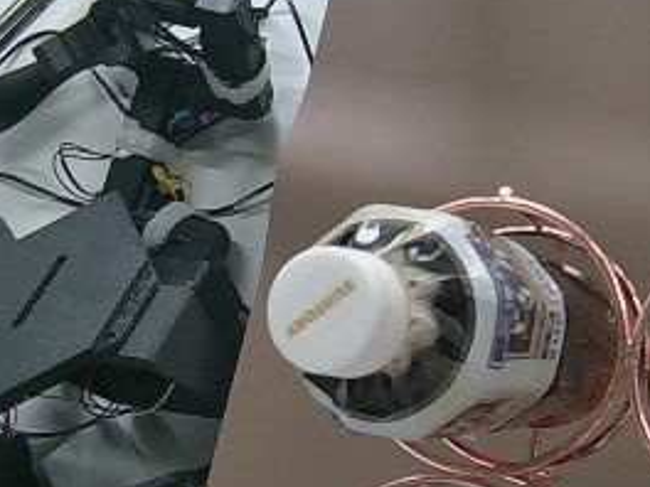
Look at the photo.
camera depth of the spot at pixel <498, 79>	22.9 inches
camera depth of the spot at pixel <171, 156>	28.9 inches
camera depth of the spot at pixel <205, 389>	24.7 inches
camera depth of the spot at pixel <434, 143>	23.2 inches
camera depth of the spot at pixel <84, 483>	28.4 inches
